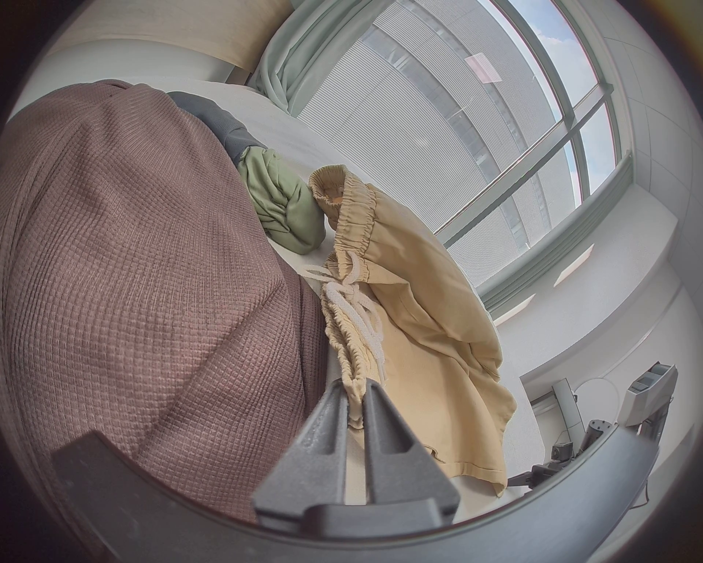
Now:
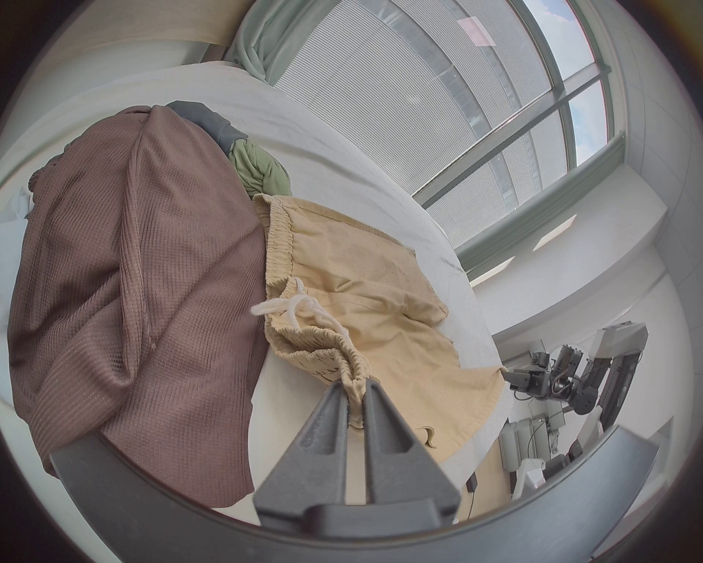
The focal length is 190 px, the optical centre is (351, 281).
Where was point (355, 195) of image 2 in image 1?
hidden
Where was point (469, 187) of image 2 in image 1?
[485, 226]
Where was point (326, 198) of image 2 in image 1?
hidden
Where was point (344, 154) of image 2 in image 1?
hidden
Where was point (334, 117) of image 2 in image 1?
[351, 158]
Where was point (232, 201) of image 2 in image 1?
[233, 232]
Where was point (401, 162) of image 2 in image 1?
[418, 204]
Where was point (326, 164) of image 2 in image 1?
hidden
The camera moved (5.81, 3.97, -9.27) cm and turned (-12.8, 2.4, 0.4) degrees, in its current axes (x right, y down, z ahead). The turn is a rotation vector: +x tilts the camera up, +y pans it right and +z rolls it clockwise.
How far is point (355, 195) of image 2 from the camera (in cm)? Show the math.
Match in image 1: hidden, so can't triangulate
Depth ~ 49.9 cm
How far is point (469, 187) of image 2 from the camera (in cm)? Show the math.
Match in image 1: (485, 226)
Lens distortion: too large to triangulate
Depth ~ 129.2 cm
